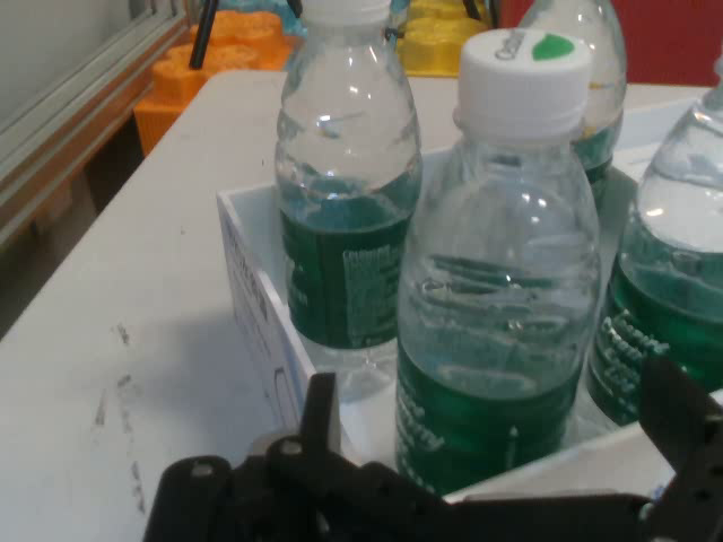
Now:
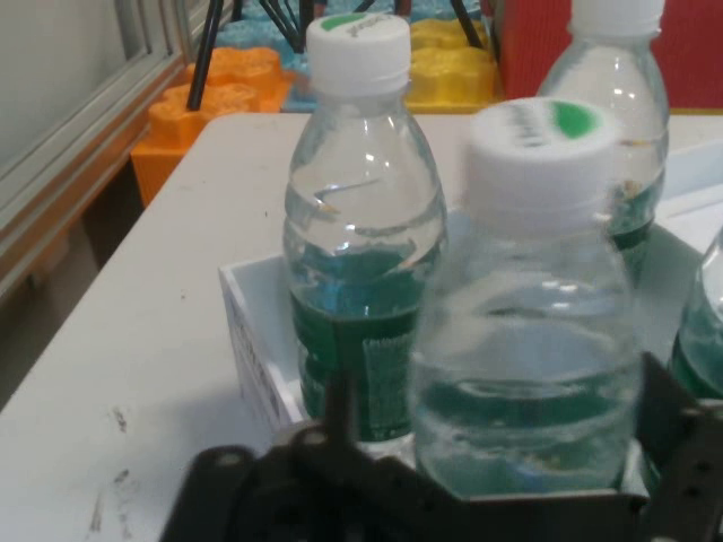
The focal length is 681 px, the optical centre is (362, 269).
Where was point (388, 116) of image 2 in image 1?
[370, 46]
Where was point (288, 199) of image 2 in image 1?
[280, 123]
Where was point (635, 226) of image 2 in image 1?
[592, 165]
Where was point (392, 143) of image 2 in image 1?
[374, 71]
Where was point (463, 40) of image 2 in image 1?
[462, 11]
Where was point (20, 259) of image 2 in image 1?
[27, 202]
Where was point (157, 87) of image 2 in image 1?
[161, 46]
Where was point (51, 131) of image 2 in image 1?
[57, 83]
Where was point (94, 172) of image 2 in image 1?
[98, 124]
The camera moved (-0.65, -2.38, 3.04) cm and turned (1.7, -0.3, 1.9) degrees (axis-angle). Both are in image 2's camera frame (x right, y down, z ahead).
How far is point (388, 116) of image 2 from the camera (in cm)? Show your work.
Match in image 1: (370, 46)
Lens distortion: small
Without the rotation = (370, 46) rotated by (-1.7, 0.3, -1.9) degrees = (366, 68)
Shift in y = 68 - 116 = -48 px
Pixels from centre = 68 - 269 = -201 px
Depth = (focal length × move down - pixels from centre × move ahead) / shift = (681 × (-2.38) - (-201) × 3.04) / (-48) = (-1620.78 - (-611.04)) / (-48) = -1009.74 / (-48) = 21.0 cm
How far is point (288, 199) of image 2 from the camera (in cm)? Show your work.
Match in image 1: (280, 123)
Lens distortion: small
Without the rotation = (280, 123) rotated by (-1.7, 0.3, -1.9) degrees = (280, 147)
Shift in y = 147 - 199 = -52 px
Pixels from centre = 147 - 269 = -122 px
Depth = (focal length × move down - pixels from centre × move ahead) / shift = (681 × (-2.38) - (-122) × 3.04) / (-52) = (-1620.78 - (-370.88)) / (-52) = -1249.9 / (-52) = 24.0 cm
